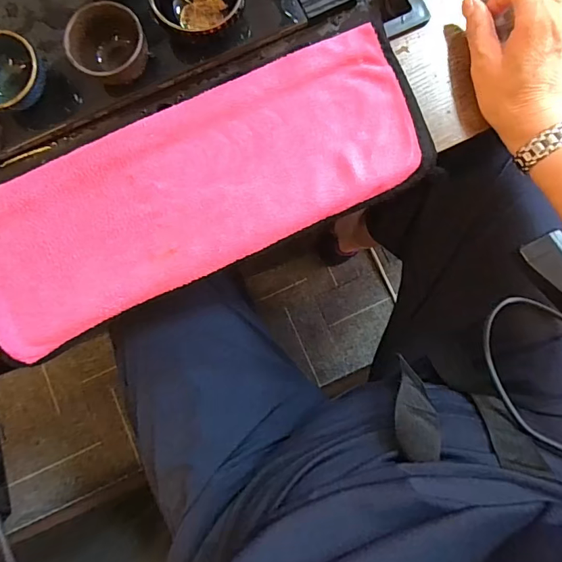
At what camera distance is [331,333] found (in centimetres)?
88.4

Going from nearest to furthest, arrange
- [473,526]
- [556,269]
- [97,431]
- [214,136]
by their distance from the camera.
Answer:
[473,526] < [556,269] < [214,136] < [97,431]

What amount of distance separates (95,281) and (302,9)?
0.950 ft

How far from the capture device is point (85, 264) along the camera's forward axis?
33.8 centimetres

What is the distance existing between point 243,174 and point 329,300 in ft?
1.887

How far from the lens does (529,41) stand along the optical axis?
27.9 centimetres

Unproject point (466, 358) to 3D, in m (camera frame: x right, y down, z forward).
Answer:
(0.171, 0.066, 0.420)

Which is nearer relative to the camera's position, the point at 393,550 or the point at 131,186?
the point at 393,550

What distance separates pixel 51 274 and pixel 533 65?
0.392 metres

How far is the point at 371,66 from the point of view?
0.327m

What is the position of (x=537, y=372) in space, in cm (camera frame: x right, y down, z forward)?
(22.5, 7.4, 40.2)

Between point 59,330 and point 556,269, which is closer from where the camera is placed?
point 556,269

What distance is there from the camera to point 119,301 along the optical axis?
0.342m

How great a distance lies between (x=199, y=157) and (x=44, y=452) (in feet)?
2.530

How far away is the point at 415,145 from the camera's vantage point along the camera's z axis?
1.091 ft

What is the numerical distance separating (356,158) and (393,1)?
0.511 feet

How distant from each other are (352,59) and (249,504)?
0.360 metres

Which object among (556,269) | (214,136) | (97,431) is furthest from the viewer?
(97,431)

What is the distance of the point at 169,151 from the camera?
33.2 cm

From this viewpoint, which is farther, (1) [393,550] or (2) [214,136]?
(2) [214,136]

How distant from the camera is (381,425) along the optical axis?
353mm

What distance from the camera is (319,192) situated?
335 mm

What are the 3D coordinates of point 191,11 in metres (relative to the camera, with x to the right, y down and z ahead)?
(-0.079, -0.236, 0.334)
